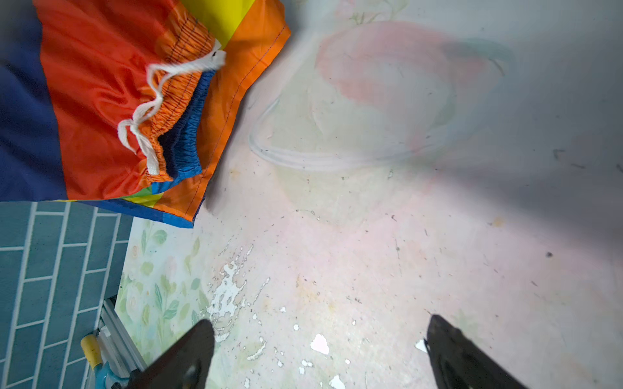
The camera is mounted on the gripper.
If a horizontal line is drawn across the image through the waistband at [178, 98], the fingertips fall below it.
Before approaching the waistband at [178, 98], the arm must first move 14cm left and 7cm up.
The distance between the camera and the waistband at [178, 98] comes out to 23cm.
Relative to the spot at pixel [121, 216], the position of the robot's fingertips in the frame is lower.
